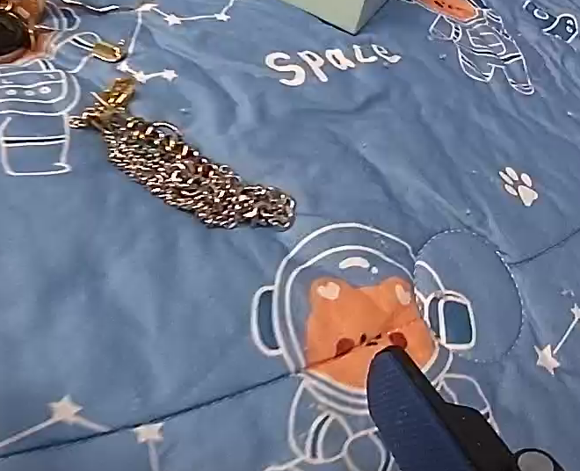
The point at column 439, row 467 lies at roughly 3 inches from the camera.
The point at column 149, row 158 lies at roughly 7 inches from the camera.
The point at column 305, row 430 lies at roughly 6 inches from the camera.
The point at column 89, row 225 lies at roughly 6 inches from the camera.
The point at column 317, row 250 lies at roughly 7 inches from the camera.
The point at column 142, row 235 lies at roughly 6 inches from the camera.
